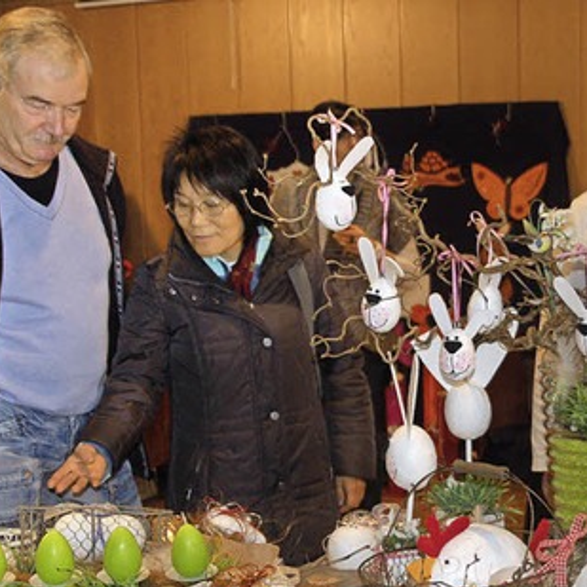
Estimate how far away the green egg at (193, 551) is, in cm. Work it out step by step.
Edge pixels: (191, 523), (191, 580)
Real size ≈ 8.2 cm
Apparent size = 580 − 523 = 57 px
Focal length ≈ 1070 px
Depth = focal length × real size / apparent size = 1070 × 8.2 / 57 = 153.9 cm
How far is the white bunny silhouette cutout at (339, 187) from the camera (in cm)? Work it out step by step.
Edge pixels: (362, 137), (339, 231)
Real size ≈ 14.3 cm
Apparent size = √((362 − 339)² + (231 − 137)²) = 97 px
Depth = focal length × real size / apparent size = 1070 × 14.3 / 97 = 157.7 cm
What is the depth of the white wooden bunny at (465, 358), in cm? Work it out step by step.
Edge pixels: (470, 310), (469, 441)
Real size ≈ 20.0 cm
Apparent size = √((470 − 469)² + (441 − 310)²) = 131 px
Depth = focal length × real size / apparent size = 1070 × 20.0 / 131 = 163.4 cm
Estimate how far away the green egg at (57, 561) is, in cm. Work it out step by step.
Edge pixels: (54, 528), (54, 586)
Real size ≈ 8.2 cm
Apparent size = 586 − 528 = 58 px
Depth = focal length × real size / apparent size = 1070 × 8.2 / 58 = 151.3 cm
